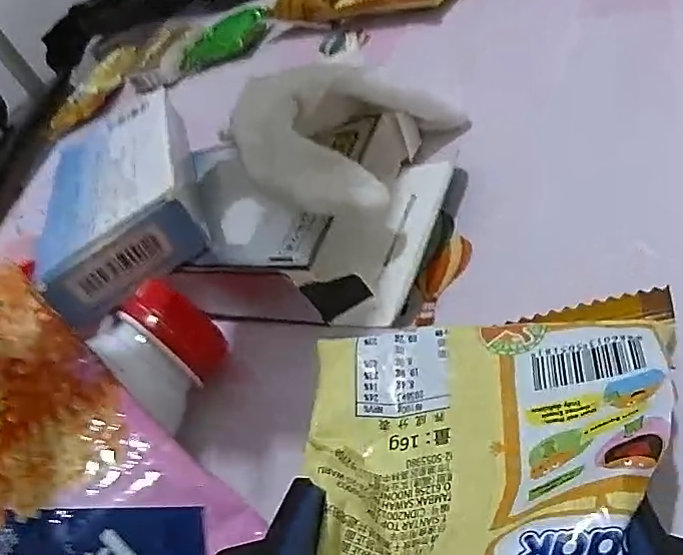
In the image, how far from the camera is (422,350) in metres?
0.131

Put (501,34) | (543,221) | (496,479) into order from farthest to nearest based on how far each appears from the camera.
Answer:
(501,34)
(543,221)
(496,479)

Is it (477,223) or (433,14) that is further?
(433,14)

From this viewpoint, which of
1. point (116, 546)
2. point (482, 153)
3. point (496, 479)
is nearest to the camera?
point (496, 479)

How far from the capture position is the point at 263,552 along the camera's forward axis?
0.299 ft

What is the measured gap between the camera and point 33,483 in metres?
0.156

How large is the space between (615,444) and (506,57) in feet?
0.742

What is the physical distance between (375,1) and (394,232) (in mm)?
206

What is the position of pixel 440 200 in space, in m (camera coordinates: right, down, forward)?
(0.035, -0.028, 0.221)

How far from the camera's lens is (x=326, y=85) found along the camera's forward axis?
0.216 m

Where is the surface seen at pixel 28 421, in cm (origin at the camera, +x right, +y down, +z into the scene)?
(-9.8, 4.0, 16.8)

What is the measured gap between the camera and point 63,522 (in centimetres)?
14.9

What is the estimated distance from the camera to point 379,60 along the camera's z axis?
333 mm

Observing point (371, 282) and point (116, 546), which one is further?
point (371, 282)

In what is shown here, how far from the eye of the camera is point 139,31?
1.083 metres

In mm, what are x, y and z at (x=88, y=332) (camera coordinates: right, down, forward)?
(-102, 19, 233)

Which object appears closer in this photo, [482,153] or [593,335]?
[593,335]

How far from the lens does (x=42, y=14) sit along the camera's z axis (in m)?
1.245

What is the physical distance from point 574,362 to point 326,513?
0.192ft

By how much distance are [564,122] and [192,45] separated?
35.1 cm

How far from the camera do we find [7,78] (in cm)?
115.8

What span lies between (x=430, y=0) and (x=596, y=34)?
0.353 ft
